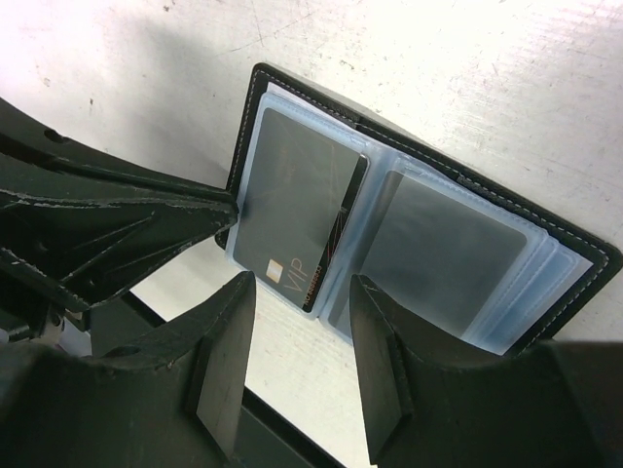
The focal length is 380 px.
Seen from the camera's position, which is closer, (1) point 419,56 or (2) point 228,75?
(1) point 419,56

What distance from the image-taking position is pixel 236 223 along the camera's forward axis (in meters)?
0.20

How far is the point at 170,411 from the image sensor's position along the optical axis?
57mm

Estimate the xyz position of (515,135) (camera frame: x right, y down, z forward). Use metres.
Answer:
(0.069, -0.033, 0.127)

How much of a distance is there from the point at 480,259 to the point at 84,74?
0.847 feet

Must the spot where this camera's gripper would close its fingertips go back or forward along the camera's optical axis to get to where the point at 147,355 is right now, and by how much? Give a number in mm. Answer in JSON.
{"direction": "back", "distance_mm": 81}

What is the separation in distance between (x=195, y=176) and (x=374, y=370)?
16.3 cm

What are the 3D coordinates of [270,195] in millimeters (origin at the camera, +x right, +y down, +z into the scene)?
(-19, -17, 181)

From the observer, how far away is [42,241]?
0.515 feet

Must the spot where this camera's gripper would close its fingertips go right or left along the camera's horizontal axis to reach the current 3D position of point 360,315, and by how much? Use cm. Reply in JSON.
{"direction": "right", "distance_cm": 1.9}

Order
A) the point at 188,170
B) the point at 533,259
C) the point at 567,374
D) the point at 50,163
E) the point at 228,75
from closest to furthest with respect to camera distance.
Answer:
the point at 567,374, the point at 533,259, the point at 50,163, the point at 228,75, the point at 188,170

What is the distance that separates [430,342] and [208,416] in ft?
0.16

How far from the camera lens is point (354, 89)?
15.2 cm

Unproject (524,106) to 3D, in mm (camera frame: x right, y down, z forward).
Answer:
(69, -41, 123)

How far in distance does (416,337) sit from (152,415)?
5.4 cm

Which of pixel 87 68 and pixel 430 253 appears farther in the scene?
pixel 87 68

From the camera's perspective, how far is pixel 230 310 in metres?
0.10

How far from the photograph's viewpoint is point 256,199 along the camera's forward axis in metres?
0.19

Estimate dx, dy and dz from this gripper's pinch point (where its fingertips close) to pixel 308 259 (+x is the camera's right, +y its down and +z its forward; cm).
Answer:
(0.2, -0.6, 3.2)

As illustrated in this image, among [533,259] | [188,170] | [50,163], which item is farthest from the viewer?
[188,170]

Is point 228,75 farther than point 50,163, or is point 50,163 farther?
point 228,75

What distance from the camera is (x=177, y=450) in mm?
67

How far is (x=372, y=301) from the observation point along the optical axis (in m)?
0.11

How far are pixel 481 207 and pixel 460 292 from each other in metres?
0.04

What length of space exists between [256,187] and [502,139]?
0.11m

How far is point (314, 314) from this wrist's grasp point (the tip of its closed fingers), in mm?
48

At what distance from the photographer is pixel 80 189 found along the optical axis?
148 millimetres
